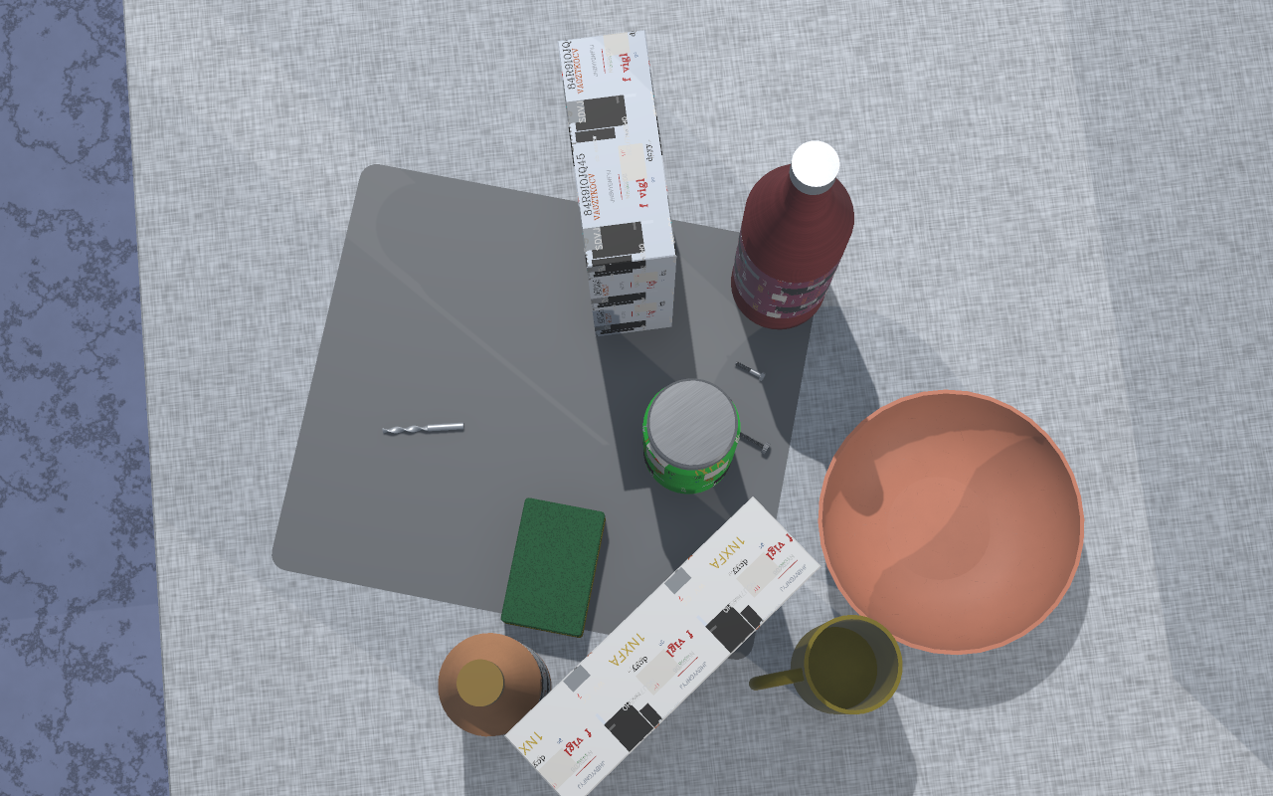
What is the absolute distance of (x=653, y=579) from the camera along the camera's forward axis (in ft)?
4.328

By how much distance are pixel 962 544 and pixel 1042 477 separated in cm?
8.0

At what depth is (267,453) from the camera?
1.339 m

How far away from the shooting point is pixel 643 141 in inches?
45.58

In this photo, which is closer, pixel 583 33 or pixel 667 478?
pixel 667 478

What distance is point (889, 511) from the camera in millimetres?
1324

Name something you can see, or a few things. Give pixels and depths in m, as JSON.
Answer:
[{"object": "jar", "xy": [690, 436], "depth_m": 1.207}]

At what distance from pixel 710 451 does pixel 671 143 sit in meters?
0.302

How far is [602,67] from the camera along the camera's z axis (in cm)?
116.8

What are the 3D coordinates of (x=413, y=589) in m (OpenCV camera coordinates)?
(-0.172, 0.147, 1.319)

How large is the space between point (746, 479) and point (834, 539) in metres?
0.087

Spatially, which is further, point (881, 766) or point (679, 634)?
point (881, 766)

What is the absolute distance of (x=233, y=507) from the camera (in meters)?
1.331

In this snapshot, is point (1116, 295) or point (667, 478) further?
point (1116, 295)

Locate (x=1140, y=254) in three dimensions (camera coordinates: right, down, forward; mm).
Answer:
(401, -115, 1364)

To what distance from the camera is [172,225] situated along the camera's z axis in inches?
54.03

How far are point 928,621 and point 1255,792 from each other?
0.908 feet

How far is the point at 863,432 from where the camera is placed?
4.250ft
